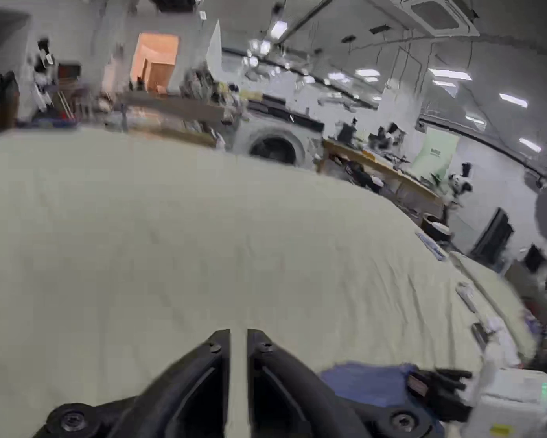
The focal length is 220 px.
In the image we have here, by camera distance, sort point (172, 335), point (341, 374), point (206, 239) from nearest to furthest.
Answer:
point (172, 335) → point (341, 374) → point (206, 239)

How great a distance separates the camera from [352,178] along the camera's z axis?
461.8 cm

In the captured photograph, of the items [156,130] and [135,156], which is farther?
[156,130]

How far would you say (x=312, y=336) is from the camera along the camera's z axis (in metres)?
0.274

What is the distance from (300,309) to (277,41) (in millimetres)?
8775

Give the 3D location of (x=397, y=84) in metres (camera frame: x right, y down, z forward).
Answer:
(3.921, -4.055, 5.452)

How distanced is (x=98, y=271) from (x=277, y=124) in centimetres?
143.0

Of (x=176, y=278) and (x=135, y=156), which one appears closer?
(x=176, y=278)

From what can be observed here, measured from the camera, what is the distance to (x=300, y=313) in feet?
0.990

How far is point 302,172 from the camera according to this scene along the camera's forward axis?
41.61 inches

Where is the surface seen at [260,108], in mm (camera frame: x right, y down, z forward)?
(-64, -728, 1363)

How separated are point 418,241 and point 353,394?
82.4 cm

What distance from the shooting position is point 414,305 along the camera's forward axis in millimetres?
426

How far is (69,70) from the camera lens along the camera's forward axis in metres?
2.668

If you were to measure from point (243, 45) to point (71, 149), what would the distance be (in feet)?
27.142

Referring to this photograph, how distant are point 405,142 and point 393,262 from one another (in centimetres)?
723.4

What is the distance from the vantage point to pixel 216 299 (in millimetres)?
265

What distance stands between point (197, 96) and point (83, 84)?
4.416m

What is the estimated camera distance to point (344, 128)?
2.117m

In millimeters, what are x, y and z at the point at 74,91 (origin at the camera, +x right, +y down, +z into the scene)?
(-3865, -2744, 2817)

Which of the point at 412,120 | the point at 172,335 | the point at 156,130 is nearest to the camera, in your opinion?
the point at 172,335

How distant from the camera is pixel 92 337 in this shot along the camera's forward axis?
149 mm
